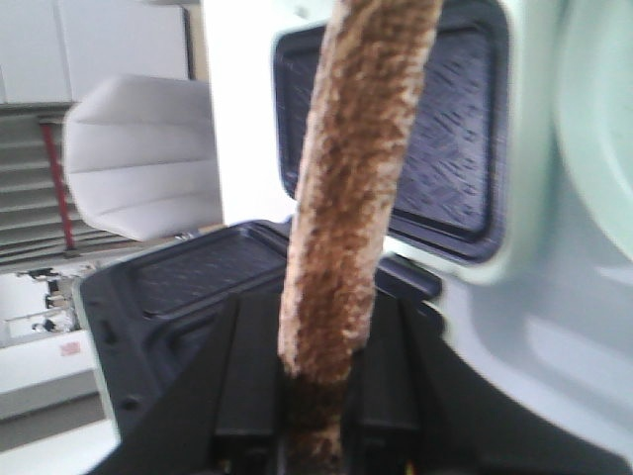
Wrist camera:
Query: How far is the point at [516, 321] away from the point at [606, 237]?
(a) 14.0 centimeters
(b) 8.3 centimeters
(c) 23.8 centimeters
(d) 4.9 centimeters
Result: b
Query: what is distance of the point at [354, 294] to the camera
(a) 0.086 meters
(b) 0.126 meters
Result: a
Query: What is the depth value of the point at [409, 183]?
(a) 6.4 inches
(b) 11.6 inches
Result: b
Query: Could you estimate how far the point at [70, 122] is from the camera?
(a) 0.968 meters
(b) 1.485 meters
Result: b
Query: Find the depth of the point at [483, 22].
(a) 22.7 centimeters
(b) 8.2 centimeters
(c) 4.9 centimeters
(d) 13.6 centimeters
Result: a
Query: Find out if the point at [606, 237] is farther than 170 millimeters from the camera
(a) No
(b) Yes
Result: b
